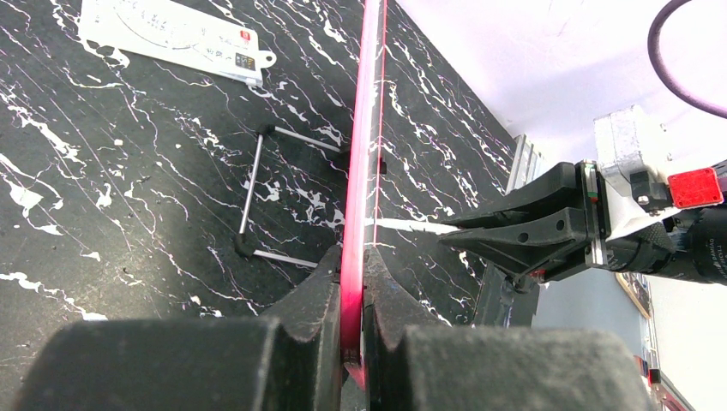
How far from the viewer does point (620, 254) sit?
0.27 m

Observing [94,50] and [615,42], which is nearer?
[94,50]

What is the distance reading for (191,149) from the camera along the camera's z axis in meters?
0.36

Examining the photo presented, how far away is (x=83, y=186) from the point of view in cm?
29.5

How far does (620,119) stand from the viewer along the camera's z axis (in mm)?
213

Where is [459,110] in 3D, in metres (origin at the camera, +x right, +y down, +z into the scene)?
(0.194, -0.187, 0.701)

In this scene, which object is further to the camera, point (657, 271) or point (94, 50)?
point (94, 50)

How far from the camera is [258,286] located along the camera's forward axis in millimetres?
351

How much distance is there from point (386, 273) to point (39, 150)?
0.32 meters

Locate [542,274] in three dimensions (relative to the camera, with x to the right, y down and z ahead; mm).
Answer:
(159, 56, 315)

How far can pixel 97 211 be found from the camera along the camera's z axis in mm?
295

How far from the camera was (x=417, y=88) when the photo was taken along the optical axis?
642 mm

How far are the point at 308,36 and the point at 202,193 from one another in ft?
0.97

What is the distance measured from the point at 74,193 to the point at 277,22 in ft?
1.10

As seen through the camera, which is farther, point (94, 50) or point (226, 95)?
point (226, 95)

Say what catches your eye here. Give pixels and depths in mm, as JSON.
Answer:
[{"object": "white printed card", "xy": [171, 38], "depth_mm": 389}]

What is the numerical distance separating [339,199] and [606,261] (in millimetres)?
282

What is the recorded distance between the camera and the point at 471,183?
63.4cm
